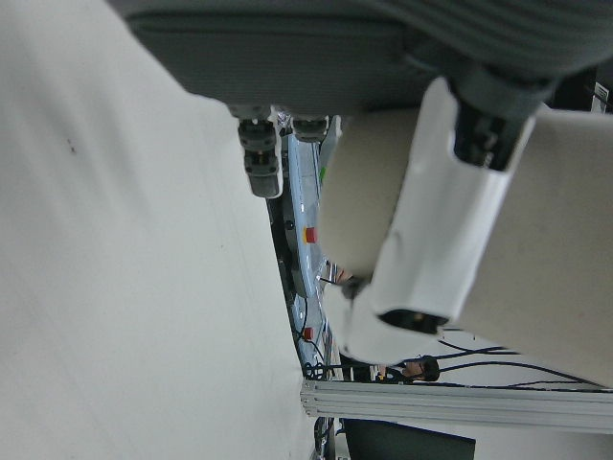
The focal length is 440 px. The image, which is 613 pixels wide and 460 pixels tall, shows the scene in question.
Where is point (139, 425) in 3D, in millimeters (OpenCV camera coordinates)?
(-126, 147, 330)

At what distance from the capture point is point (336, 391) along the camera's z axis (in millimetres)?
772

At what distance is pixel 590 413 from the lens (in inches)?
26.47

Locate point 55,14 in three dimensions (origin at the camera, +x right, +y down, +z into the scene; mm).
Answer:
(-151, -127, 263)

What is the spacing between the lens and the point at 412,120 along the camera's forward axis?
0.318 ft

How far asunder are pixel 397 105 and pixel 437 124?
0.020 m

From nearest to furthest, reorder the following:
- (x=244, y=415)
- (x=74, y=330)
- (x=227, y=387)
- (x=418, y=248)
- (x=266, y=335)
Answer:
(x=418, y=248) → (x=74, y=330) → (x=227, y=387) → (x=244, y=415) → (x=266, y=335)

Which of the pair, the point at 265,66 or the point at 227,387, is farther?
the point at 227,387

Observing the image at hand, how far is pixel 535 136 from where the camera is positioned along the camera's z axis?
0.094 m

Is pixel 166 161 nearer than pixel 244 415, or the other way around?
pixel 166 161

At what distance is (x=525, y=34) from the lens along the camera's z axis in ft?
0.202

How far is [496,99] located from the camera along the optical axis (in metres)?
0.072

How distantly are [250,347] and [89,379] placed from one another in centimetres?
28.8

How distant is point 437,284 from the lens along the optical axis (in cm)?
8.8

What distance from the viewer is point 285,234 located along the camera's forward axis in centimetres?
76.7

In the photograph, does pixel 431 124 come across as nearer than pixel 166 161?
Yes

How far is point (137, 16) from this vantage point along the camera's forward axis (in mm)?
77

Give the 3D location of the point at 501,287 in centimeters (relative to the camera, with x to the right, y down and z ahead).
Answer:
(4.0, 1.2, 9.3)

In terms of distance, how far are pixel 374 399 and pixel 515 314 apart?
2.350 feet

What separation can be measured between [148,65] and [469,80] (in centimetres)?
34.1

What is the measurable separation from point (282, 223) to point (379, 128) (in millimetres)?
659

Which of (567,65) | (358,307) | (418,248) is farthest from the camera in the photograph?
(358,307)
